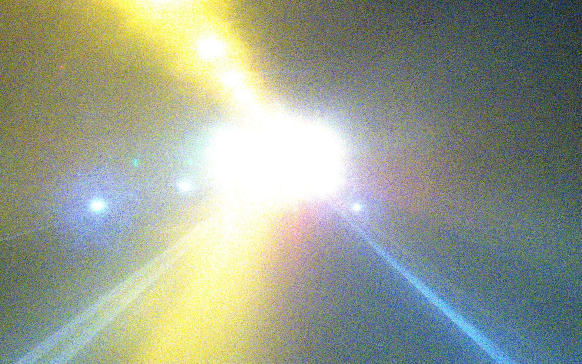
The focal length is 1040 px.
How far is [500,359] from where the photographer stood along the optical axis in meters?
8.12

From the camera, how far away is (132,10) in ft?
80.3

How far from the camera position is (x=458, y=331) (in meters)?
9.72

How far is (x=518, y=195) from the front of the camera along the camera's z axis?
1580 cm

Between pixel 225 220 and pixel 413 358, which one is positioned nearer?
pixel 413 358

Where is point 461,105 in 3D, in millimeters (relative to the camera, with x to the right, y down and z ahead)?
(3496, -1465, 21046)

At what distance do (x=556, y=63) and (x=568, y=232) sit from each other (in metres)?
2.23

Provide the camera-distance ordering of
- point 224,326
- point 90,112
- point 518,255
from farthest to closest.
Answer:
1. point 90,112
2. point 518,255
3. point 224,326

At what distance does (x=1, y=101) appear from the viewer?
25.0m

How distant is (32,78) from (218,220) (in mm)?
6218

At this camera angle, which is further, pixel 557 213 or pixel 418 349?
pixel 557 213

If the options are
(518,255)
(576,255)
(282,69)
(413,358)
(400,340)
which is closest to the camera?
(413,358)

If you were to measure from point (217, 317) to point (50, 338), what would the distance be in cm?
206

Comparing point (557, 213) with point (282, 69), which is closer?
point (557, 213)

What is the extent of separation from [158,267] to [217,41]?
1670 cm

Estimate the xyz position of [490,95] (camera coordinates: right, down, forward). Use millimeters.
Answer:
(3470, -1415, 17874)

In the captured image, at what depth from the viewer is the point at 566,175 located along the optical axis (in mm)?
12980

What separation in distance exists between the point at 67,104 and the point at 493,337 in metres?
24.3

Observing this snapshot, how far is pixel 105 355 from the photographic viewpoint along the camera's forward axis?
8.22 m

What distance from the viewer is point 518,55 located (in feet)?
49.9

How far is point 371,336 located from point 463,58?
461 inches

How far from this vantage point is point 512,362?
26.1ft

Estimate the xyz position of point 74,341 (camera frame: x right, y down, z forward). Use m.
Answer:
(-1.79, 1.35, 8.66)
